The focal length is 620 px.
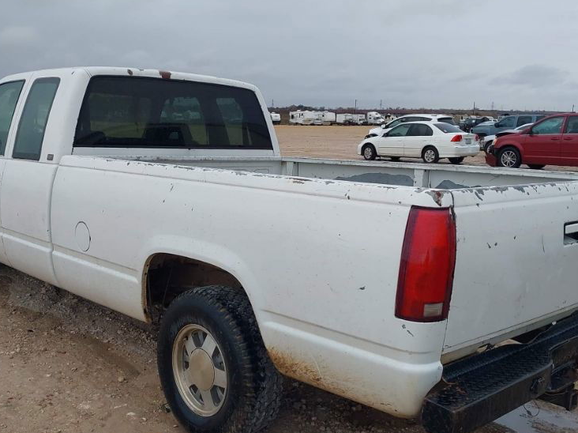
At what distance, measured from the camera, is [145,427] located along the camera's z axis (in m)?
3.40

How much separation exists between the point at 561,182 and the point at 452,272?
1014 mm

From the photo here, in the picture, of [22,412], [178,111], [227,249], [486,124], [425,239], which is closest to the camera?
[425,239]

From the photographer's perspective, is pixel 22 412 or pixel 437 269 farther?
pixel 22 412

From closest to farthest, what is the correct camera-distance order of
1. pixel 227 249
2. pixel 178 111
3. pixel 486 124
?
pixel 227 249, pixel 178 111, pixel 486 124

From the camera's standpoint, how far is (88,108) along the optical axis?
4318 mm

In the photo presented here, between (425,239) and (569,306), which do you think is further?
(569,306)

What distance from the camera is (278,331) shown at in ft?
9.01

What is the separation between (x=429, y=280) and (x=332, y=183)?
563 mm

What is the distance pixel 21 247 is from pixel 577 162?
16152 millimetres

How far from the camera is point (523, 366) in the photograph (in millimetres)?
2735

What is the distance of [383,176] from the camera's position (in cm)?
461

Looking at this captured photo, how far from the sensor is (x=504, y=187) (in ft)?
8.59

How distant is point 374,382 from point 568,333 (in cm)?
119

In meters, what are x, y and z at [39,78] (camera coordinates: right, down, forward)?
(-1.86, -1.02, 4.63)

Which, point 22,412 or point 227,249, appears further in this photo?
point 22,412

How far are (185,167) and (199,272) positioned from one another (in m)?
0.69

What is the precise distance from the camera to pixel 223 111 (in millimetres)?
5210

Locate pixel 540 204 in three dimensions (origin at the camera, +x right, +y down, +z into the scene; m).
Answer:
(1.08, -0.05, 2.72)

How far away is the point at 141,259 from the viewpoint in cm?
338

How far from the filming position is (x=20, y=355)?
428 cm

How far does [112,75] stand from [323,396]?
2.65m

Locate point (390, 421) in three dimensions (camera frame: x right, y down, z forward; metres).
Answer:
(0.58, 1.17, 3.55)
